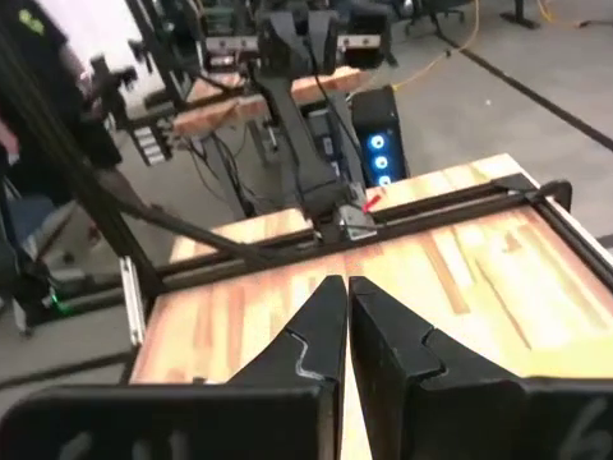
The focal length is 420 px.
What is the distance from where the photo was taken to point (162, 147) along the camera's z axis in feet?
6.099

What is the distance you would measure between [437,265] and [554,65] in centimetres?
340.7

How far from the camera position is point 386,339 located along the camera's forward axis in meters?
0.075

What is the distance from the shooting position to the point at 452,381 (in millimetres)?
59

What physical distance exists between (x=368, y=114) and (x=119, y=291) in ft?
5.105

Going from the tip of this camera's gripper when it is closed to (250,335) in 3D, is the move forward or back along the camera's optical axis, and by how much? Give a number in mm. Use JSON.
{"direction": "forward", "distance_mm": 569}

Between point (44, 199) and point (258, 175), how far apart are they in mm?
1241

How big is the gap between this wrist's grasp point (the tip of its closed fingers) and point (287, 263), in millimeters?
688

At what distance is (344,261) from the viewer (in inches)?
30.04

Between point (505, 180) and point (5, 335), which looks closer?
point (505, 180)

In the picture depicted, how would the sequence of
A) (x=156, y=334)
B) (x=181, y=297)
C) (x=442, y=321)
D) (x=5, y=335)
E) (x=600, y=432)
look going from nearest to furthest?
(x=600, y=432) < (x=442, y=321) < (x=156, y=334) < (x=181, y=297) < (x=5, y=335)

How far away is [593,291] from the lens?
56.9 centimetres

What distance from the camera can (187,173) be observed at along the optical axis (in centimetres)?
310.3

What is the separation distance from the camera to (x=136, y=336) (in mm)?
736

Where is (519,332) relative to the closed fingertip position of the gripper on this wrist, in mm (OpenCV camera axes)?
(274, 121, 444)

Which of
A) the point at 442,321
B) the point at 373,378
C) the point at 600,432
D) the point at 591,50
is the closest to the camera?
the point at 600,432

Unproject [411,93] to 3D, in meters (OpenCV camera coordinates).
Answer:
(0.914, -1.177, 3.569)

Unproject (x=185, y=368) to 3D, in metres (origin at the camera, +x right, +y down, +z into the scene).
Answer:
(-0.191, 0.219, 0.660)

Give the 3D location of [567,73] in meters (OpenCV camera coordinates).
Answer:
(1.975, -1.182, 3.072)

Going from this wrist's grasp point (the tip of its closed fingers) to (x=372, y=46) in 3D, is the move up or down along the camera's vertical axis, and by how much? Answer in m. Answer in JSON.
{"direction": "up", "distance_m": 0.203}

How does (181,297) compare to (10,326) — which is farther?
(10,326)

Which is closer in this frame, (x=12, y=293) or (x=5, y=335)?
(x=12, y=293)

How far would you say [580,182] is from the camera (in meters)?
2.062

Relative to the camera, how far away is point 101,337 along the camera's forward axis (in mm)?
2071

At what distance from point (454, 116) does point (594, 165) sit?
1.078 metres

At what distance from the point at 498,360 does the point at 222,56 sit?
486mm

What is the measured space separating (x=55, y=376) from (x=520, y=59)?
159.28 inches
